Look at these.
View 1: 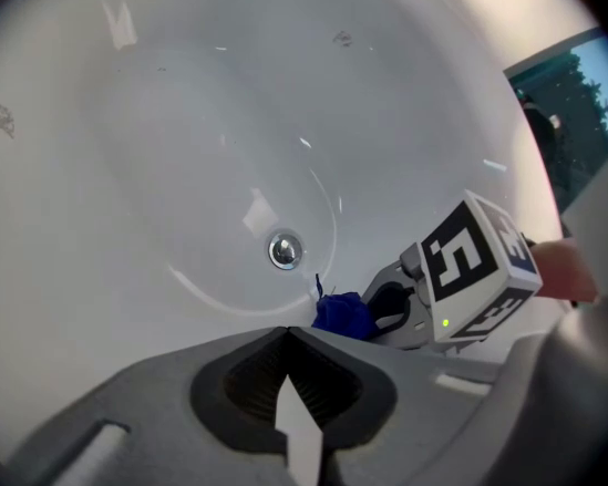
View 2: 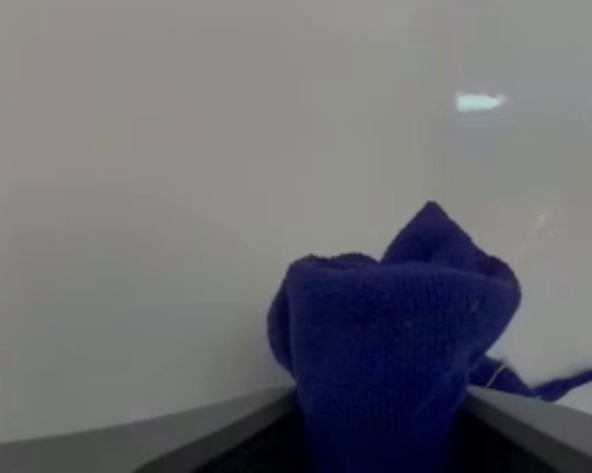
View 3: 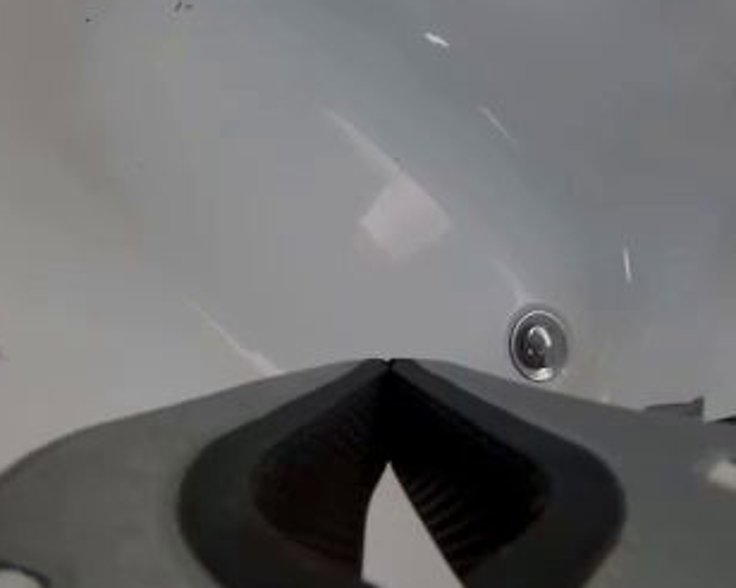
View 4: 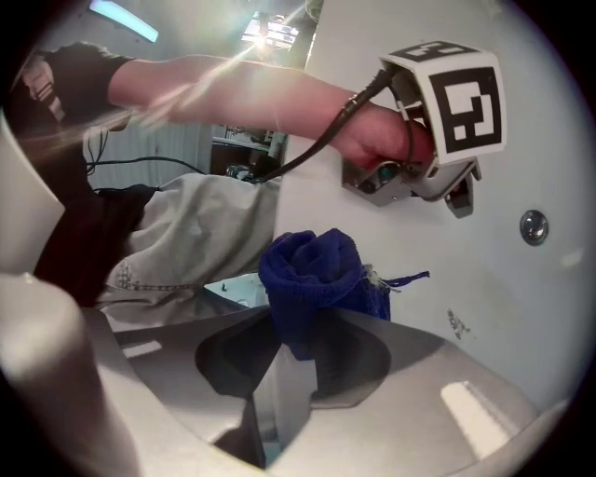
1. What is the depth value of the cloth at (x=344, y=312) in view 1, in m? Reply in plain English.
The image puts the cloth at (x=344, y=312) in view 1 at a depth of 0.187 m.
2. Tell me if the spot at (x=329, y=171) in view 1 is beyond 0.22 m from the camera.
yep
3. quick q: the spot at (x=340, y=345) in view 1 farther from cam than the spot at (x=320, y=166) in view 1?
nope
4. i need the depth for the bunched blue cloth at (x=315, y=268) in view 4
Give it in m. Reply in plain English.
The image puts the bunched blue cloth at (x=315, y=268) in view 4 at a depth of 0.086 m.
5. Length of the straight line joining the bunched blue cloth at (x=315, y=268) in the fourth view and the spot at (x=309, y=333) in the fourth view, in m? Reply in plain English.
As the crow flies, the bunched blue cloth at (x=315, y=268) in the fourth view to the spot at (x=309, y=333) in the fourth view is 0.049 m.
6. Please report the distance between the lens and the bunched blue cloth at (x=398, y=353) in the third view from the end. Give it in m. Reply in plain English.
In camera coordinates, the bunched blue cloth at (x=398, y=353) in the third view from the end has a depth of 0.070 m.
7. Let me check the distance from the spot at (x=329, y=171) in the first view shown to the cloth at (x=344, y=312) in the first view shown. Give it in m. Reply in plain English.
The actual distance between the spot at (x=329, y=171) in the first view shown and the cloth at (x=344, y=312) in the first view shown is close to 0.277 m.
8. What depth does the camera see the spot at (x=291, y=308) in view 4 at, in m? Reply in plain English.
The camera sees the spot at (x=291, y=308) in view 4 at a depth of 0.077 m.
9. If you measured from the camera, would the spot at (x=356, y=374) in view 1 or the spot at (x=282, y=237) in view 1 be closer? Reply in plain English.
Depth-wise, of the spot at (x=356, y=374) in view 1 and the spot at (x=282, y=237) in view 1, the nearer is the spot at (x=356, y=374) in view 1.
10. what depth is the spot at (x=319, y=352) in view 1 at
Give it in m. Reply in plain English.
The camera is separated from the spot at (x=319, y=352) in view 1 by 0.071 m.
